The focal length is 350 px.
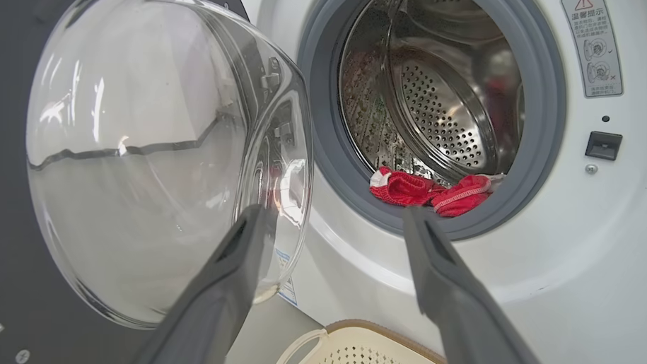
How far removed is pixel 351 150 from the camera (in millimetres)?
557

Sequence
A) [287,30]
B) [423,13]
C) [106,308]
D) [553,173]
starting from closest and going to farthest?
[106,308] < [553,173] < [287,30] < [423,13]

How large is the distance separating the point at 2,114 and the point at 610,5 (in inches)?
14.82

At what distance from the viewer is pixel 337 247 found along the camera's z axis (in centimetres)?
54.9

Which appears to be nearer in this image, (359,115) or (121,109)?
(121,109)

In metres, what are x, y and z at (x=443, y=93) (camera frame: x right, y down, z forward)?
(0.249, -0.185, 0.730)

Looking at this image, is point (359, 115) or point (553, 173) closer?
point (553, 173)

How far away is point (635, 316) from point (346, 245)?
1.138 ft

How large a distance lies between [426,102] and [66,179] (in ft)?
2.30

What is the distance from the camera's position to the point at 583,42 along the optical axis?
260mm

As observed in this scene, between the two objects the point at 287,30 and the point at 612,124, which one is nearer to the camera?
the point at 612,124

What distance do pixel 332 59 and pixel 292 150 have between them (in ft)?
0.66

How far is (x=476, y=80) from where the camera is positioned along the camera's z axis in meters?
0.68

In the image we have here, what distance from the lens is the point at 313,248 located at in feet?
1.94

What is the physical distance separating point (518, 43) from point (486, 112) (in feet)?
1.40

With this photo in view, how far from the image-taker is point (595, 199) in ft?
0.96

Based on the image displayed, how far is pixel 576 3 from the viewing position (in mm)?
253

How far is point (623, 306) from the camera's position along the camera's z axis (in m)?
0.29

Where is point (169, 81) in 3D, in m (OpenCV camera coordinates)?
(-0.108, -0.070, 0.241)

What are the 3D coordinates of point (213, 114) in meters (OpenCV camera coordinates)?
(-0.088, -0.053, 0.276)

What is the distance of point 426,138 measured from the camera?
0.79m

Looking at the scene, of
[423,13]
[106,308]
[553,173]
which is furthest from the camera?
[423,13]

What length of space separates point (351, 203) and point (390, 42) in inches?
16.59
